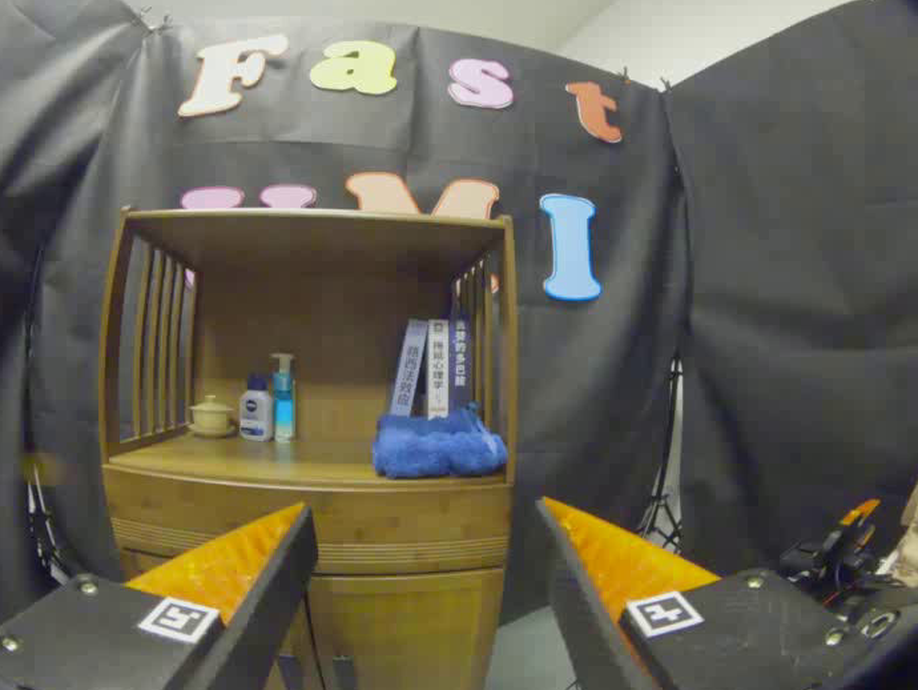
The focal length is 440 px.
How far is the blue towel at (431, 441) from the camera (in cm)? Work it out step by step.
True size: about 17.4 cm
Edge pixels: (373, 444), (501, 438)
Size in pixels = sqrt((501 - 373)^2 + (444 - 438)^2) = 128 px
Depth = focal length * true size / size in pixels = 440 * 17.4 / 128 = 59.8 cm
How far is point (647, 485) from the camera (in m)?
1.230
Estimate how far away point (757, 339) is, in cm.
101.8
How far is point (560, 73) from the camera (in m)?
1.134
